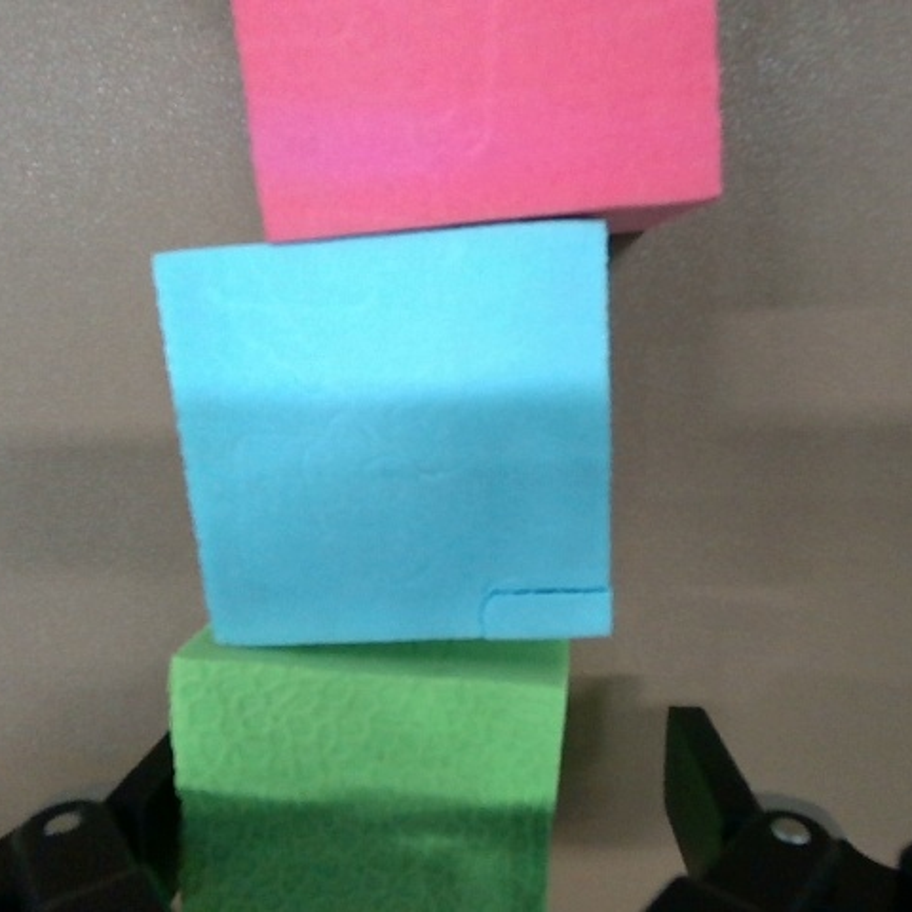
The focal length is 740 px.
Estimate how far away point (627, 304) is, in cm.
15.1
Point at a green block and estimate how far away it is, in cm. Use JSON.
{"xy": [380, 778], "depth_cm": 11.3}
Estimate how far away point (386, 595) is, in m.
0.106
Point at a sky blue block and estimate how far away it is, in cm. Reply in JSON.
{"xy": [392, 398], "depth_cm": 9.9}
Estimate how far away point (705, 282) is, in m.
0.150
